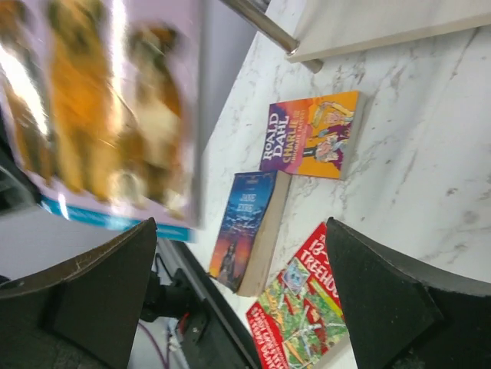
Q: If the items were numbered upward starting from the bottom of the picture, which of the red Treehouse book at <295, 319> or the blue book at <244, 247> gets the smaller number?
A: the red Treehouse book
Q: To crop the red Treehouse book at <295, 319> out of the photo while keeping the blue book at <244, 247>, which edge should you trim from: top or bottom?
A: bottom
